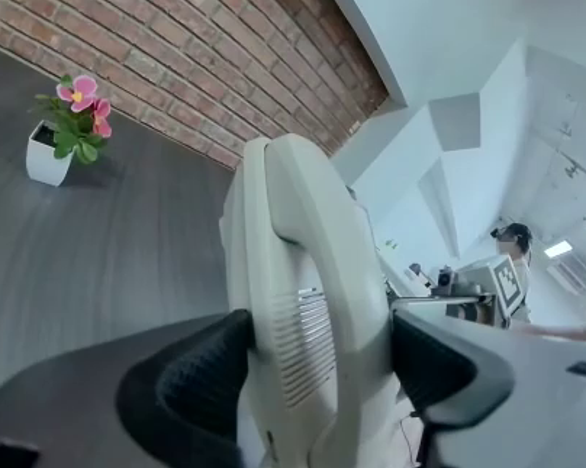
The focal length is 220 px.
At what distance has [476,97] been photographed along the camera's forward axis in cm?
56.1

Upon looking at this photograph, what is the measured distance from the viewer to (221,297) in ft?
1.161

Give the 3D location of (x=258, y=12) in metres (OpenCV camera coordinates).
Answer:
(-0.118, -0.627, 0.439)

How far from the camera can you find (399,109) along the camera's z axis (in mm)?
759

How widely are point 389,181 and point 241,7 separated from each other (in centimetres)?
89.0

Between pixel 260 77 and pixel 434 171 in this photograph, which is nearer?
pixel 260 77

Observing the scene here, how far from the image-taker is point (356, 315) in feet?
0.252

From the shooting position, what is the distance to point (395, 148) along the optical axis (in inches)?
31.57

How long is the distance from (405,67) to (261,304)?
914 mm

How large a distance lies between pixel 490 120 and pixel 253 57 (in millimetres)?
1073

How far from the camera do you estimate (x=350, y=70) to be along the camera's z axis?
2.196ft

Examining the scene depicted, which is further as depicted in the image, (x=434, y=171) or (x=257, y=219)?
(x=434, y=171)

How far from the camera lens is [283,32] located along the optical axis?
0.506 meters

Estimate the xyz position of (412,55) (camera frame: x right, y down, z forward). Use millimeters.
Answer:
(431, -650, 568)

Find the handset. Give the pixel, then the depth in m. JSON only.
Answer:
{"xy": [353, 310], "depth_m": 0.077}

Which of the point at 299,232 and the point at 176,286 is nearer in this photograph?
the point at 299,232

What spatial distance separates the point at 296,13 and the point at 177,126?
51.6 centimetres

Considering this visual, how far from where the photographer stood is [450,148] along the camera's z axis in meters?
0.915
